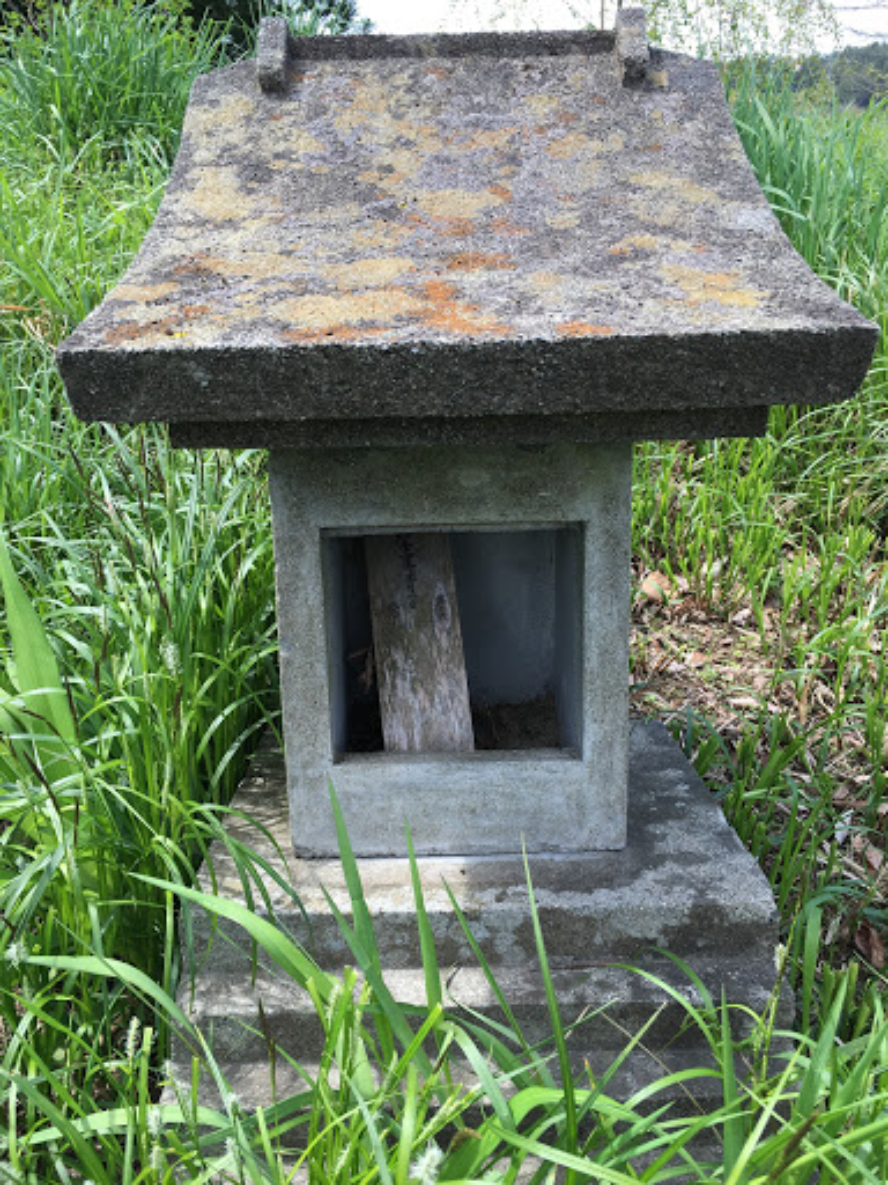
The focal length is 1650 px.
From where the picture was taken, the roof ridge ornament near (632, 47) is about 1.5m away.
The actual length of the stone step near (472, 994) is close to 0.5m.
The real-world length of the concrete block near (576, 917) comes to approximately 0.5m.
